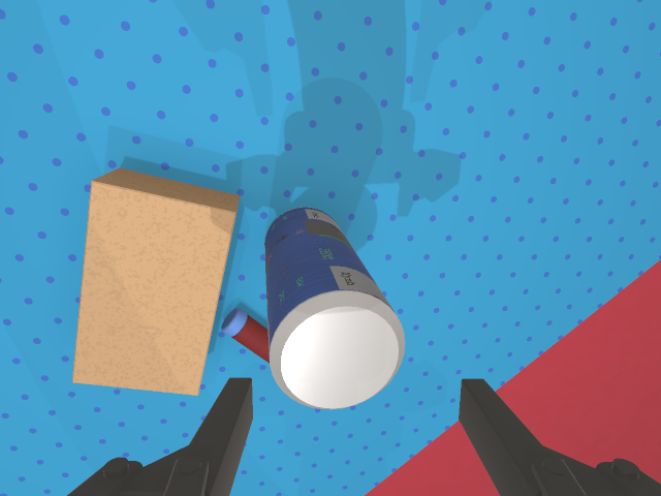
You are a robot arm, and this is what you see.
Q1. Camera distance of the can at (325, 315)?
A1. 14.1 cm

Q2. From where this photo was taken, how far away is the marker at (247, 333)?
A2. 26.8 cm

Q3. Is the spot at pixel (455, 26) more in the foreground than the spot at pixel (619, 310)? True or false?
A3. true

